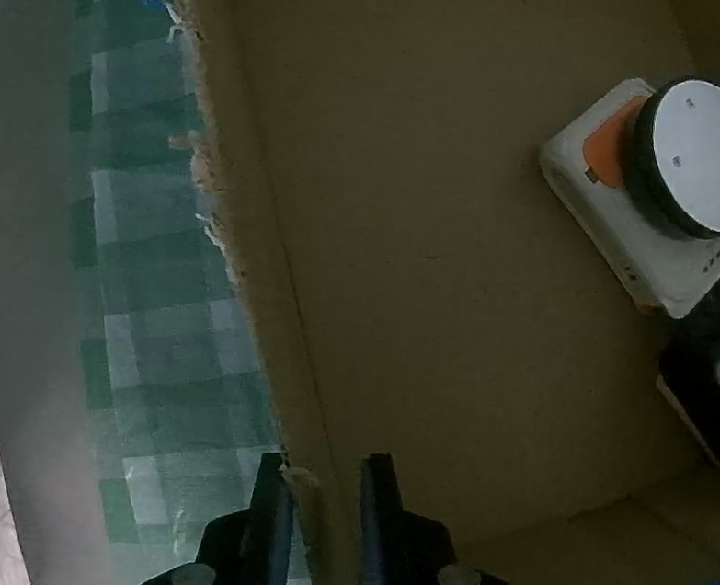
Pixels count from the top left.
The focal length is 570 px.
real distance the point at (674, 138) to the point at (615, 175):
1.1 inches
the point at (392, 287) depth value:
8.0 inches
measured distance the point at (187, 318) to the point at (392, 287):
3.1 inches
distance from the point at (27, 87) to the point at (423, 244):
7.4 inches
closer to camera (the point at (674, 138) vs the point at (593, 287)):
the point at (674, 138)
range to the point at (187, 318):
8.3 inches
